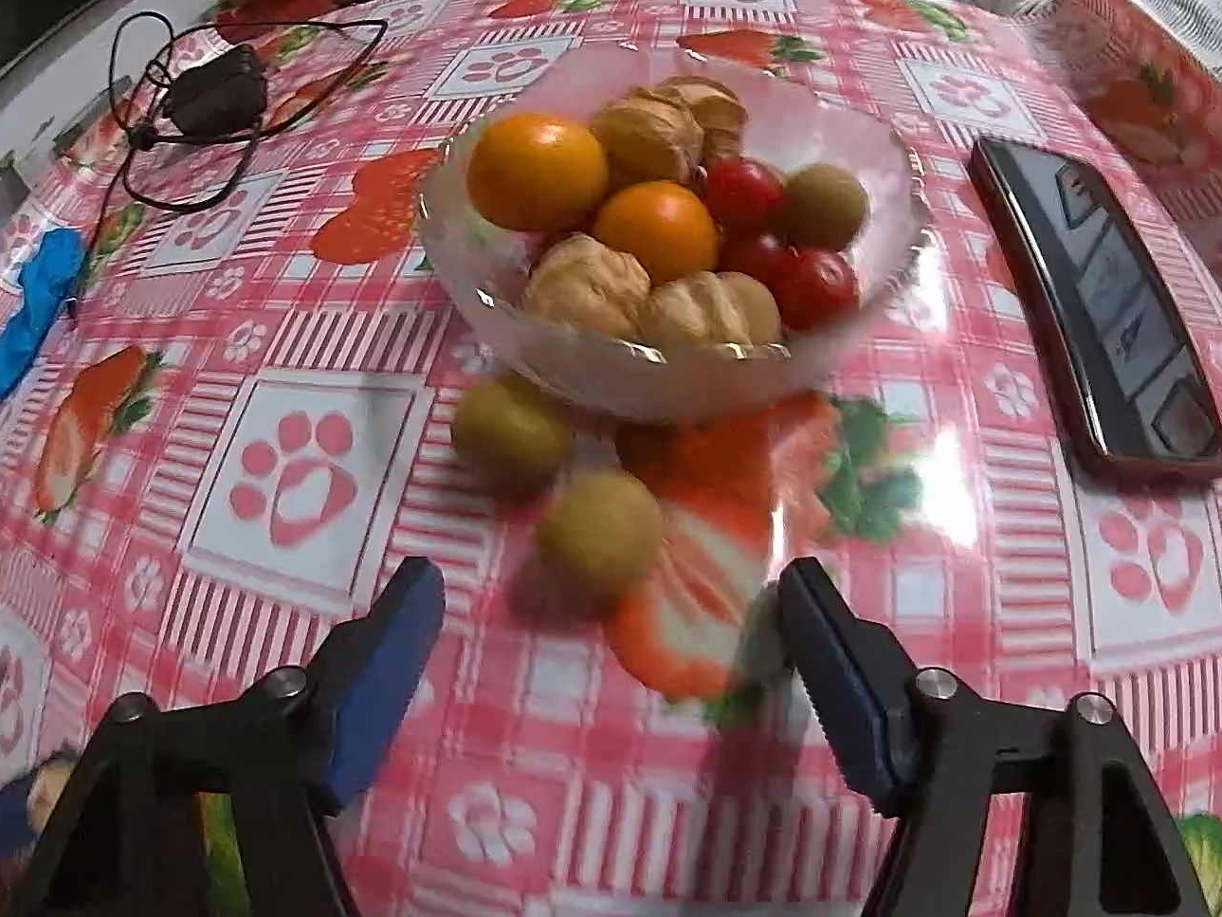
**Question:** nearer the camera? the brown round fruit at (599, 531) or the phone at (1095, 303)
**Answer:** brown round fruit

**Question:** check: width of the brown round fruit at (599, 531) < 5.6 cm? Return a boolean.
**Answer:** True

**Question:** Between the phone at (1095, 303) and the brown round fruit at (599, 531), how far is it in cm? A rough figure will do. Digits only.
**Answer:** 18

